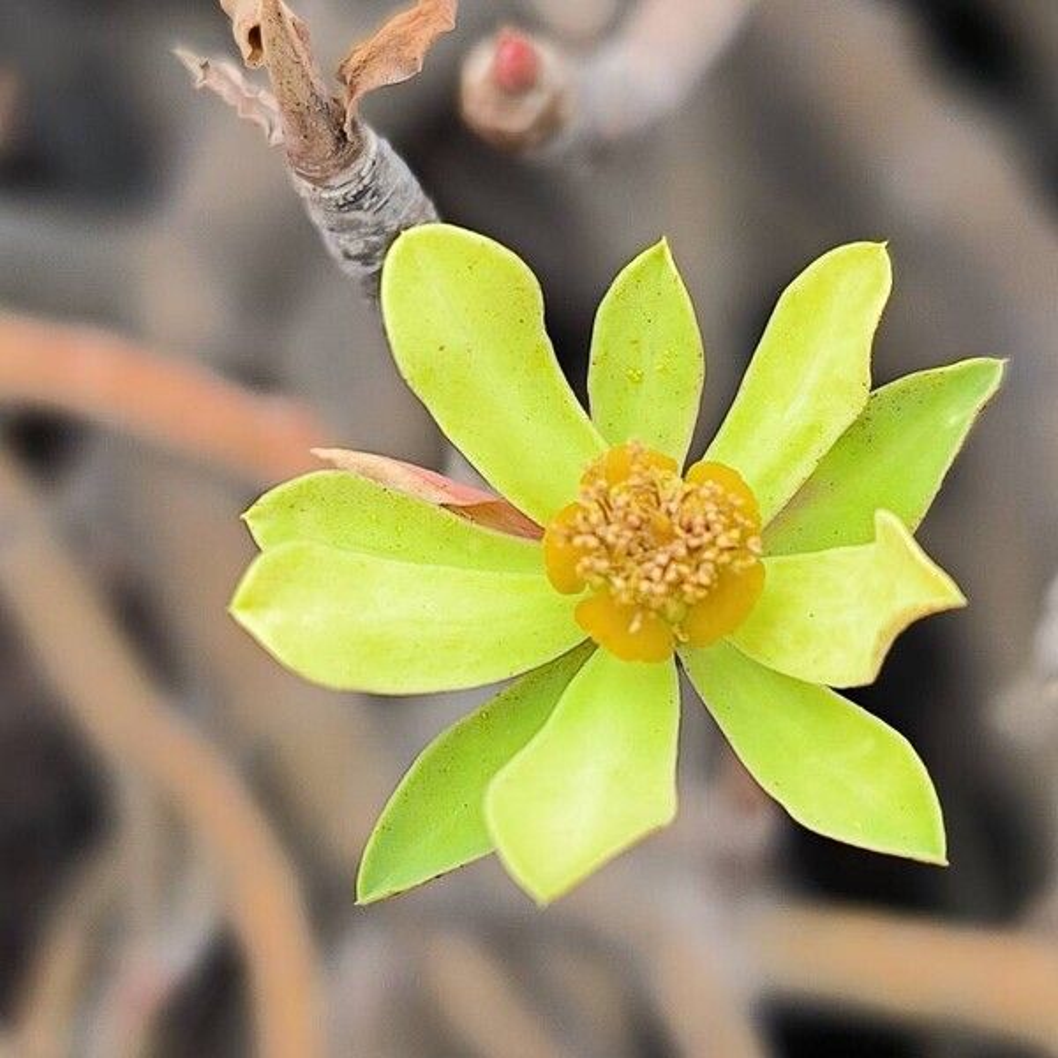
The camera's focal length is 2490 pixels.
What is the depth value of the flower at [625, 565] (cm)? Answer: Its depth is about 9.8cm.
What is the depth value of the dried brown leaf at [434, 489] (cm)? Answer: Its depth is about 9.7cm.
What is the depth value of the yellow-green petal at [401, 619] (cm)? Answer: Its depth is about 9.5cm.
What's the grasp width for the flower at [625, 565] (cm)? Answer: About 2.7cm.
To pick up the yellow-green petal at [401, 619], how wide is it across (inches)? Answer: About 0.2in, judging by the image.
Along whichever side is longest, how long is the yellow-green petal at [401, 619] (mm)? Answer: Estimated 13mm.
